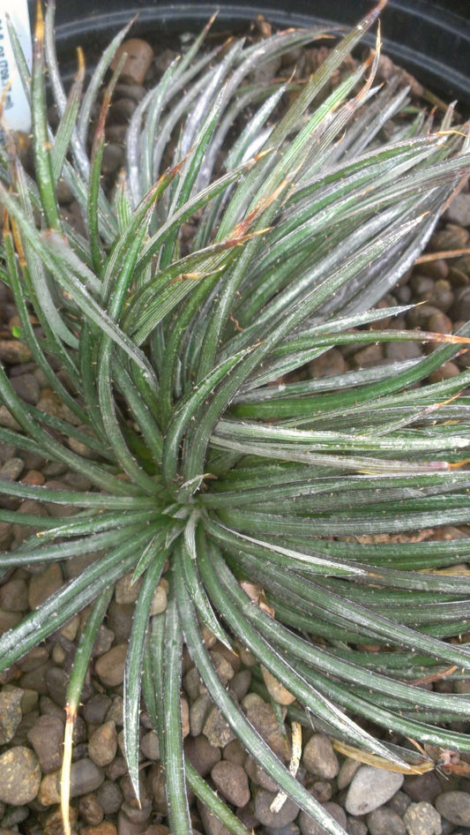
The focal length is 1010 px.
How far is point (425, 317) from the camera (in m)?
0.308
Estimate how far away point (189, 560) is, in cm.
24.7
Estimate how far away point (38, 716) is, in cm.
24.9
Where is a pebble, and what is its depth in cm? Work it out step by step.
Pixel: (371, 789)
Edges: (346, 807), (402, 774)
Size in the image = sqrt((402 - 346)^2 + (807 - 774)^2) = 65 px
Actual size: about 1.6 cm
Distance from the camera = focal length * actual size / size in the image = 1010 * 1.6 / 65 = 24.9 cm
